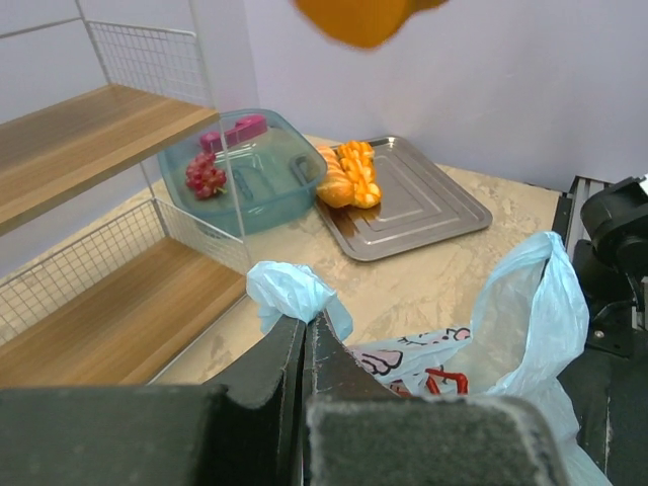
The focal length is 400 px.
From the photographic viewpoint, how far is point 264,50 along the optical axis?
2.957ft

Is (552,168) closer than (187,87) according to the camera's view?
No

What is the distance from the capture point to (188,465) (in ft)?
0.105

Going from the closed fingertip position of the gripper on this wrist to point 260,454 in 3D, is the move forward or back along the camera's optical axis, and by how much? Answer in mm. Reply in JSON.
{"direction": "back", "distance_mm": 96}

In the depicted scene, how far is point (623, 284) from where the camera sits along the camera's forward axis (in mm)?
456

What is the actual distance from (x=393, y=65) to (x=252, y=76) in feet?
1.196

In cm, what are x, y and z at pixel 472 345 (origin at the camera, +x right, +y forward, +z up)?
(13.6, 37.7, -9.5)

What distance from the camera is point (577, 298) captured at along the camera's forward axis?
30.3 cm

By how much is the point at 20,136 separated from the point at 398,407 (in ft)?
1.523

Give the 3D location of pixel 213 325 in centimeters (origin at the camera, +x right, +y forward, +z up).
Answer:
(-15.0, 50.4, -10.1)

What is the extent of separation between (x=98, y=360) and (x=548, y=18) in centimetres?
79.5

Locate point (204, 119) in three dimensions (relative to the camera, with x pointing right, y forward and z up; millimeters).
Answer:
(-120, 372, 120)

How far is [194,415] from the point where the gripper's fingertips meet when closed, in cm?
11.5

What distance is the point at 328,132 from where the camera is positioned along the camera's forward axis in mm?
948

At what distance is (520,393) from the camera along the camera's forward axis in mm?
281

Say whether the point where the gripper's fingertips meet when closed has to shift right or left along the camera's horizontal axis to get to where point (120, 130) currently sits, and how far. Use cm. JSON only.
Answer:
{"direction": "left", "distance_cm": 18.7}

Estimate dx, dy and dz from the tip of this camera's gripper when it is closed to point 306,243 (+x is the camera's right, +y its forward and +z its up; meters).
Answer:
(-0.030, 0.471, 0.029)

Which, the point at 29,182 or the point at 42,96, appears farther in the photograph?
the point at 42,96

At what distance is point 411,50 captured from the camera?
29.07 inches

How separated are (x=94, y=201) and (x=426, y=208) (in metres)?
0.582

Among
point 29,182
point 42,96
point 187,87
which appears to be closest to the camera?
point 29,182

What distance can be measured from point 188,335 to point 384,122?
0.607 meters

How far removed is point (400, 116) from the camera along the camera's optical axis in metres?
0.831

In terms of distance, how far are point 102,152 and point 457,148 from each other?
2.189ft

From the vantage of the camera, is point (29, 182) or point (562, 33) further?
point (562, 33)

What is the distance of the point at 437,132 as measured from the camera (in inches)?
31.83

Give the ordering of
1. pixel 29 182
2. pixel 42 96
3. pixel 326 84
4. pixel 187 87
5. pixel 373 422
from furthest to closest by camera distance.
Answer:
pixel 326 84
pixel 42 96
pixel 187 87
pixel 29 182
pixel 373 422
